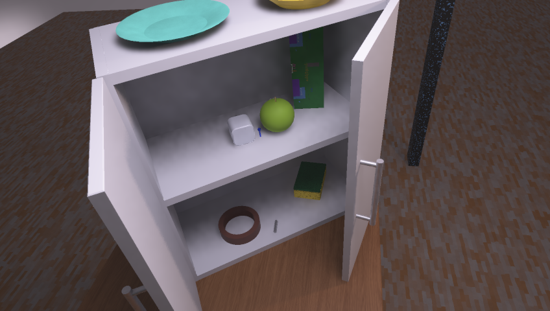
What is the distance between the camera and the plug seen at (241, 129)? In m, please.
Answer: about 0.706 m
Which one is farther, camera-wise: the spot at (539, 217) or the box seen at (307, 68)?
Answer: the spot at (539, 217)
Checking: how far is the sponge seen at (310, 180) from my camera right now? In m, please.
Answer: about 0.934 m
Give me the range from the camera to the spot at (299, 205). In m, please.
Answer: about 0.917 m
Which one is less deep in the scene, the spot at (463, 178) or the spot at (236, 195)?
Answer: the spot at (236, 195)
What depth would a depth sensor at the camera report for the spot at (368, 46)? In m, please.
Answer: about 0.461 m
